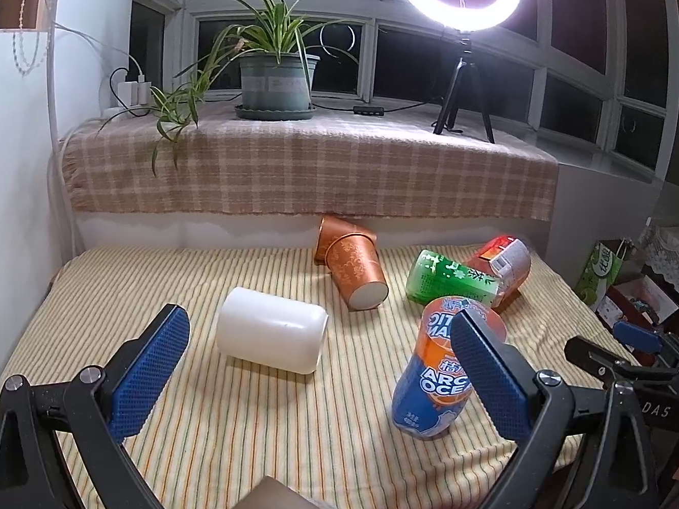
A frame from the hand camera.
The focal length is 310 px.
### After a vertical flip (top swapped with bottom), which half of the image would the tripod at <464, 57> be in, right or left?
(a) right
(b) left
a

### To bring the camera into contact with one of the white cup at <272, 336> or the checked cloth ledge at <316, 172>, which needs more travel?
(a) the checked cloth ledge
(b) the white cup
a

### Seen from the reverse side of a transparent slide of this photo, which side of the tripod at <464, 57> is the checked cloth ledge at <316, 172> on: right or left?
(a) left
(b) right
b

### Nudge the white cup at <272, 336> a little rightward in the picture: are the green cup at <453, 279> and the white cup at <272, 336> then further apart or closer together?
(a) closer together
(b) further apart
a

